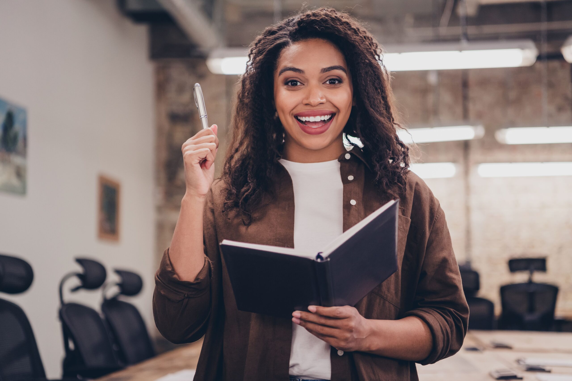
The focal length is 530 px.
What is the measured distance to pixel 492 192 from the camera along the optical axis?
7.25 metres

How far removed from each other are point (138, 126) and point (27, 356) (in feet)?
16.0

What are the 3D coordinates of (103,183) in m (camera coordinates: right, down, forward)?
(-1.92, -0.07, 5.57)

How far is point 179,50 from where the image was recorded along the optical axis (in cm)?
730

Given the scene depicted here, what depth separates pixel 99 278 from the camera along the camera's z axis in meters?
2.98

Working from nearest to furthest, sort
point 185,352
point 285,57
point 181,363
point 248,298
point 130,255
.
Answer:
point 248,298
point 285,57
point 181,363
point 185,352
point 130,255

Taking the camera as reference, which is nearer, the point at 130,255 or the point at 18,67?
the point at 18,67

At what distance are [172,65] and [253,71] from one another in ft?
21.2

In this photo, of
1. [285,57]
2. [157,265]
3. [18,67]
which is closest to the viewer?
[285,57]

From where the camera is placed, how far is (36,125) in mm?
4312

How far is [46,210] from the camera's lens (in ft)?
14.5

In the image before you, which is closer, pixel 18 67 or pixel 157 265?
pixel 18 67

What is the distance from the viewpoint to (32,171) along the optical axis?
4.24 metres

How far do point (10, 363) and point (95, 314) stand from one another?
3.63 ft

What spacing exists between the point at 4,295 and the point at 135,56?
12.6ft

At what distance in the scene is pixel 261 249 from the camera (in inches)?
38.1

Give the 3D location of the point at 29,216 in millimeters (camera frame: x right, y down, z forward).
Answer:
(-2021, 208, 4156)

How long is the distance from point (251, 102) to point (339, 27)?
0.98 ft

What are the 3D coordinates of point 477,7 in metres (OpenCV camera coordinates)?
(2.49, -2.38, 6.86)

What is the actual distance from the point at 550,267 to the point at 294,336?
6941mm

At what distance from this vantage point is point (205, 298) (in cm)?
116

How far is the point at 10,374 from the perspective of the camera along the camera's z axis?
2.13 meters

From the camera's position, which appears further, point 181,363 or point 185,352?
point 185,352
